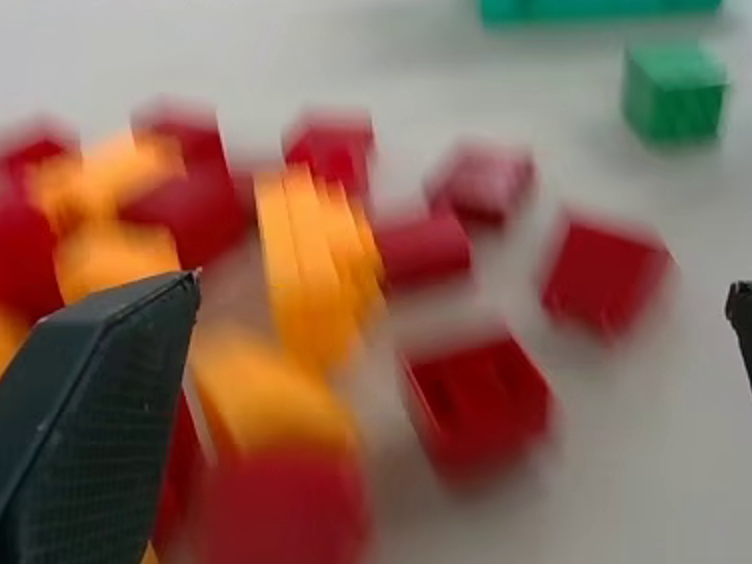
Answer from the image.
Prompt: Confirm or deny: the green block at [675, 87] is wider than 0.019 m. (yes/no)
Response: yes

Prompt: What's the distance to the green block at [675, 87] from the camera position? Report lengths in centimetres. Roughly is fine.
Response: 32

